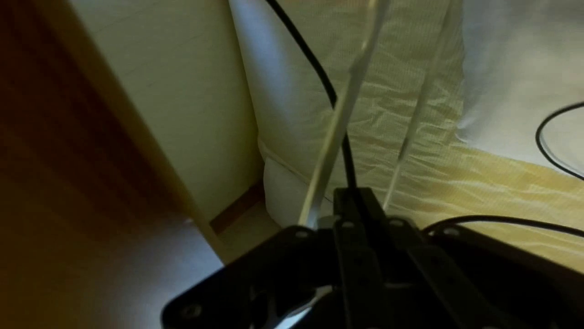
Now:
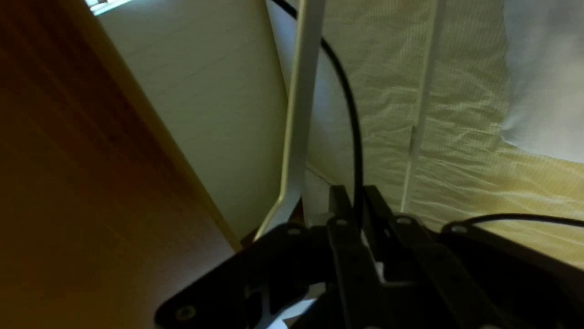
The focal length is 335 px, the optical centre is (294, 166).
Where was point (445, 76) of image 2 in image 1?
[405, 74]
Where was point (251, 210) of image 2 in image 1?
[212, 199]
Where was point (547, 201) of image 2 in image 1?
[491, 189]
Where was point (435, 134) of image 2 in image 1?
[394, 127]
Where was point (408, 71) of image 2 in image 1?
[370, 66]
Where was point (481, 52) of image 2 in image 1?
[439, 54]
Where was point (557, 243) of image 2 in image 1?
[498, 226]
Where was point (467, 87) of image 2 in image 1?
[425, 86]
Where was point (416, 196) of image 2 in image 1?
[375, 184]
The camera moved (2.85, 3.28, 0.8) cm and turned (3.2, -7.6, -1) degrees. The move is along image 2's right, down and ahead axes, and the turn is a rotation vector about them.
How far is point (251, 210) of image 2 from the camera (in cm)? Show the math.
Match in image 1: (212, 199)
Lens distortion: small
With the camera's turn undone = (212, 199) rotated by (-3.2, 7.6, 1) degrees = (257, 216)
Shift in x = 257 - 251 = 6 px, too small to triangulate
Estimated depth: about 172.7 cm
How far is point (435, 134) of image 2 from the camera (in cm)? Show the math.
Match in image 1: (394, 127)
Lens distortion: small
With the camera's turn undone = (394, 127) rotated by (-3.2, 7.6, 1) degrees = (445, 147)
Shift in y = 147 - 134 = 13 px
Pixels from centre = 147 - 166 = -19 px
Depth = (focal length * move down - pixels from centre * move ahead) / shift = (335 * 3.28 - (-19) * 0.8) / 13 = (1098.8 - (-15.2)) / 13 = 1114 / 13 = 85.7 cm
